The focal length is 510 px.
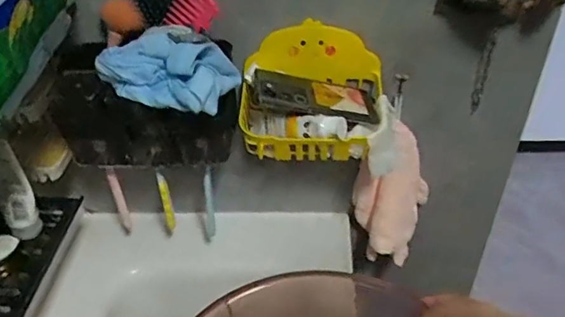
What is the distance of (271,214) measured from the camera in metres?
0.891

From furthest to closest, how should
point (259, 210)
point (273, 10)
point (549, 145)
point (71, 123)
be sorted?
point (549, 145) > point (259, 210) > point (273, 10) > point (71, 123)

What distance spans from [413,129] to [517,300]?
1.300 metres

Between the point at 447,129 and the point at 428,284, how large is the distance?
0.369m

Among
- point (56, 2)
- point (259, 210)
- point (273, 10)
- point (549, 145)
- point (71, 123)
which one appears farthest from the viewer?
point (549, 145)

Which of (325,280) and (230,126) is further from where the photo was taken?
(230,126)

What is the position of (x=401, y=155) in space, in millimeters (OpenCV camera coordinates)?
(176, -5, 749)

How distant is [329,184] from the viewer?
2.697 ft

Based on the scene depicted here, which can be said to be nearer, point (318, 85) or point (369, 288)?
point (369, 288)

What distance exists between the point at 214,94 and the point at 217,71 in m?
0.036

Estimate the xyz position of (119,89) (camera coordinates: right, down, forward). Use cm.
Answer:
(-19.1, -8.1, 59.2)

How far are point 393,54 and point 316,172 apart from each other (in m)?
0.260

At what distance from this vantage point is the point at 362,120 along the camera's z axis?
0.665 meters

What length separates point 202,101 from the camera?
555 mm

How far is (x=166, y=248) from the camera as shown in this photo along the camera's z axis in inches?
33.35

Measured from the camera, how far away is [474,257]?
1.008 meters

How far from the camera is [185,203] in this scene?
866mm

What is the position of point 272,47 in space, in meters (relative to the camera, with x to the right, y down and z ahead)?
(-0.014, -0.154, 0.697)

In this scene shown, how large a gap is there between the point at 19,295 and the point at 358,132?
462 mm

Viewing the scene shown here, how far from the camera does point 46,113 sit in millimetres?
643

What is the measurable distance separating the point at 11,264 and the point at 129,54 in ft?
0.983

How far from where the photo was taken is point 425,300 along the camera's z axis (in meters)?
0.549
